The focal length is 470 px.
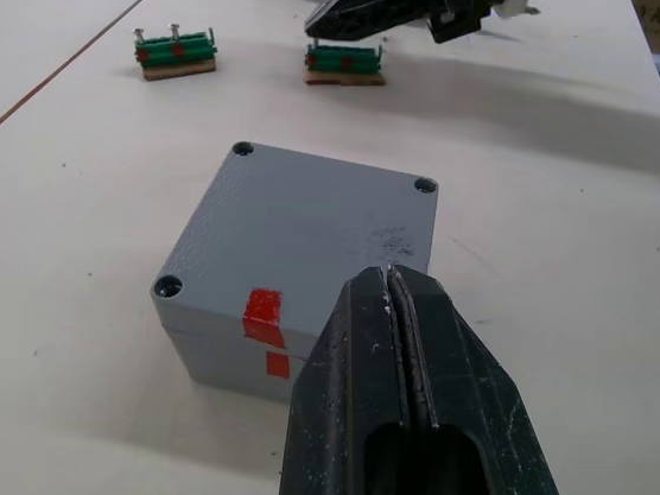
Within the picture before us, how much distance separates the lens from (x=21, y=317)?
7.07 inches

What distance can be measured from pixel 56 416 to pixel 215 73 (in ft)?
0.700

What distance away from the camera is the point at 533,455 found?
5.6 centimetres

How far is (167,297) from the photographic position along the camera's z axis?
130mm

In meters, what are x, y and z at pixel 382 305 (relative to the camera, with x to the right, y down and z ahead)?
(0.009, 0.009, 0.076)

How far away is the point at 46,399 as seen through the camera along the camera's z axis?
6.33 inches

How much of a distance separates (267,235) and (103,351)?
0.083 metres

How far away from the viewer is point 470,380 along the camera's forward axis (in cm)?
6.2

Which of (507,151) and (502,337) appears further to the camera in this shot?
(507,151)

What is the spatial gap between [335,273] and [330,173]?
0.043 metres

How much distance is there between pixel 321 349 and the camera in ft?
0.239

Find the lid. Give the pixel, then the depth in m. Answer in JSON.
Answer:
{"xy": [317, 238], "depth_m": 0.142}

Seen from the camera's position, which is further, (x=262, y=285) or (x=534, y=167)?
(x=534, y=167)

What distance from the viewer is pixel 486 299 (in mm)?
197

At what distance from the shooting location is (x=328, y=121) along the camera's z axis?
0.268m

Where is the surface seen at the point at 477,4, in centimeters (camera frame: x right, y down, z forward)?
(8.1, -13.3, 25.0)

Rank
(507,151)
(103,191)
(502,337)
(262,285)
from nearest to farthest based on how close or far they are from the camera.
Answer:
(262,285), (502,337), (103,191), (507,151)

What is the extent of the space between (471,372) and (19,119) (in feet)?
0.916
